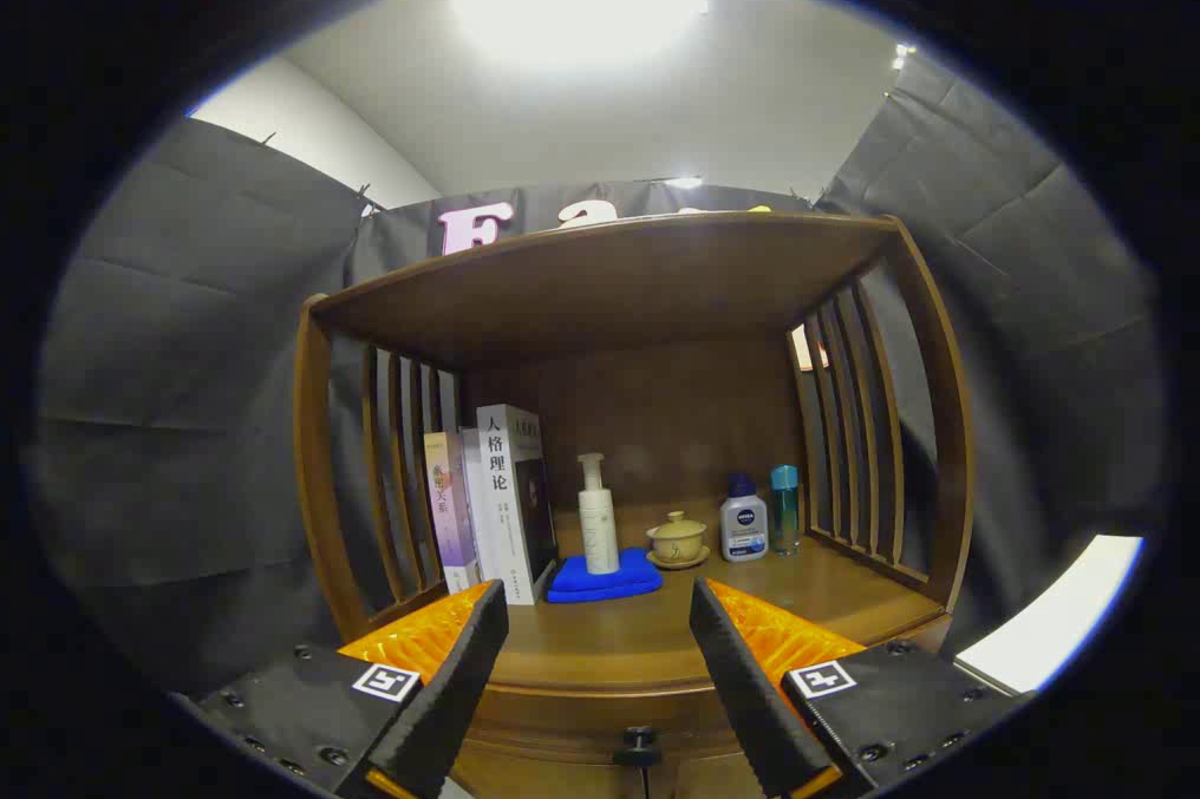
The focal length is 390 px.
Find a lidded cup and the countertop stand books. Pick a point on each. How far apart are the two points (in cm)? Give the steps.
Lidded cup: pixel (678, 539), depth ~ 49.0 cm
Countertop stand books: pixel (502, 499), depth ~ 42.2 cm
Difference in the image plane ~ 22.7 cm
Depth difference = 49.0 - 42.2 = 6.8 cm
Total distance = sqrt(difference in the image plane**2 + depth difference**2) = sqrt(22.7**2 + 6.8**2) = 23.7 cm
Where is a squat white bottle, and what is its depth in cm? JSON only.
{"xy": [744, 519], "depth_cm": 48.4}
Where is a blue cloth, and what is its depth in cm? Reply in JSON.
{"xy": [604, 587], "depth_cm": 41.4}
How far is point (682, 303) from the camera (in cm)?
42.7
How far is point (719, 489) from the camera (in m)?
0.578
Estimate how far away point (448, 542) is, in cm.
39.9
